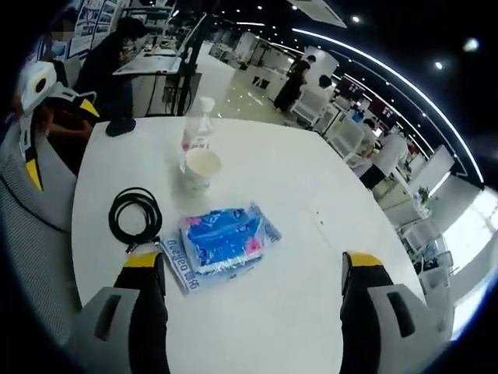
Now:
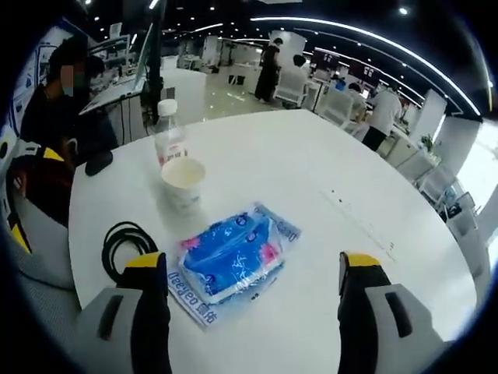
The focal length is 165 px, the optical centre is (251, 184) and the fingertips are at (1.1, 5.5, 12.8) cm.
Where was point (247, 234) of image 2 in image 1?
[239, 226]
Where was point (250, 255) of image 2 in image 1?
[237, 243]
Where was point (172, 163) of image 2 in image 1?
[195, 151]
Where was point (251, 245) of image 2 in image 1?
[240, 235]
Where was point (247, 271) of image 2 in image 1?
[232, 254]
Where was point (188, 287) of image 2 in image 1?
[182, 255]
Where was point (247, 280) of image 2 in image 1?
[229, 261]
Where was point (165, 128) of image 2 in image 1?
[197, 119]
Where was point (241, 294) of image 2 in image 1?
[222, 272]
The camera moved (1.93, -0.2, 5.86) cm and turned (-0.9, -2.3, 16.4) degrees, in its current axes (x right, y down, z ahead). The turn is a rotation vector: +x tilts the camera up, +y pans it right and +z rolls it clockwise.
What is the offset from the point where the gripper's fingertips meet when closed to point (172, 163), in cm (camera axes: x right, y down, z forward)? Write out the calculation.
In image 1: (195, 151)
Lens distortion: too large to triangulate
Estimated depth ≈ 24.6 cm
Right of the camera ≈ -13.0 cm
Down from the camera ≈ -3.4 cm
Offset = (right, down, depth) − fingertips = (-13.0, -3.4, 24.6) − (1.1, 5.5, 12.8) = (-14.1, -8.9, 11.8) cm
Between the fingers? no
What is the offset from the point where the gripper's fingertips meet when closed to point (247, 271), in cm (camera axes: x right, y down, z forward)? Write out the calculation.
In image 1: (232, 254)
Lens distortion: too large to triangulate
Estimated depth ≈ 19.9 cm
Right of the camera ≈ -0.6 cm
Down from the camera ≈ 11.7 cm
Offset = (right, down, depth) − fingertips = (-0.6, 11.7, 19.9) − (1.1, 5.5, 12.8) = (-1.7, 6.2, 7.1) cm
Between the fingers? no
